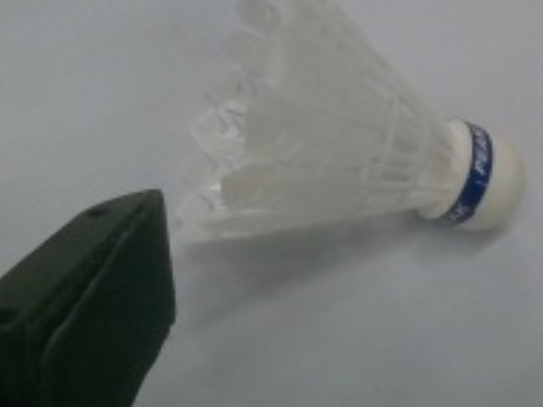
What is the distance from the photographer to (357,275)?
0.501 ft

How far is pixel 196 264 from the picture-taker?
15.0cm

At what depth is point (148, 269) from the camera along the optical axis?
0.09 metres

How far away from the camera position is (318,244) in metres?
0.15

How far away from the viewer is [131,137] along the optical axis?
161mm

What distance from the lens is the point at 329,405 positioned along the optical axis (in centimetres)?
14.0

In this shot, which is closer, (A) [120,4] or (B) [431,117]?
(B) [431,117]

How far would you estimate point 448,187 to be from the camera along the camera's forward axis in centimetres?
13.8

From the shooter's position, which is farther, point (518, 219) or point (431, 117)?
point (518, 219)

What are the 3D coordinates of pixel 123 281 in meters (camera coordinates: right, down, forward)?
(-0.019, 0.010, 0.084)

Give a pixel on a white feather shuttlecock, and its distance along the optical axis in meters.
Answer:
(360,148), 0.121 meters

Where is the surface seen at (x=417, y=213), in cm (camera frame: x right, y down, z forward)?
(3.9, 0.3, 16.0)

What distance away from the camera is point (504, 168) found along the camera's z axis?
140 millimetres

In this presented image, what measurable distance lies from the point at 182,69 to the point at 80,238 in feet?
0.31

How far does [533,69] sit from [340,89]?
0.322 ft

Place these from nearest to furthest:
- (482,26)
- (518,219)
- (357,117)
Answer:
(357,117) < (518,219) < (482,26)

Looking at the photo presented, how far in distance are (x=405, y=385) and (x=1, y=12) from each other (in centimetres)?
14.1
